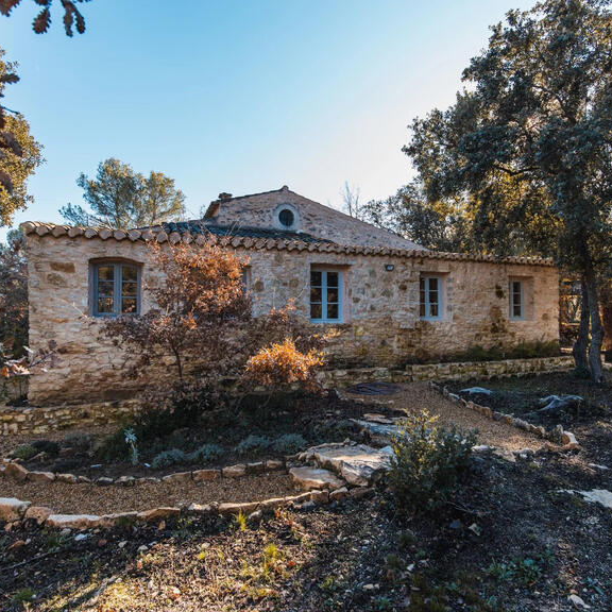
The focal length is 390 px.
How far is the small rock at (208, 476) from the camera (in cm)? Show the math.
Edges: (192, 476), (220, 473)
True size ≈ 30.4 cm
Size in pixels = √((220 − 192)² + (476 − 473)²) = 28 px
Distance from the camera = focal length × true size / size in pixels = 390 × 30.4 / 28 = 423.4 cm
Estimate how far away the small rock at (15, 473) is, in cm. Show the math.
Edges: (4, 466), (27, 477)
True size ≈ 29.1 cm
Size in pixels = √((27 − 4)² + (477 − 466)²) = 25 px
Distance from the camera = focal length × true size / size in pixels = 390 × 29.1 / 25 = 454.0 cm
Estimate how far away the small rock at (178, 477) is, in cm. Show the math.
Edges: (161, 479), (191, 475)
True size ≈ 31.7 cm
Size in pixels = √((191 − 161)² + (479 − 475)²) = 30 px
Distance from the camera = focal length × true size / size in pixels = 390 × 31.7 / 30 = 412.1 cm
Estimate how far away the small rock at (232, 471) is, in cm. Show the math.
Edges: (221, 472), (246, 469)
True size ≈ 26.4 cm
Size in pixels = √((246 − 221)² + (472 − 469)²) = 25 px
Distance from the camera = focal length × true size / size in pixels = 390 × 26.4 / 25 = 411.8 cm
